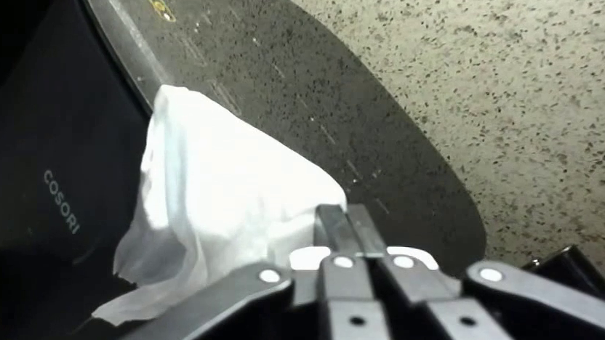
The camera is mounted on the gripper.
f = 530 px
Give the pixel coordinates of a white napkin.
(x=217, y=177)
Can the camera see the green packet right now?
No
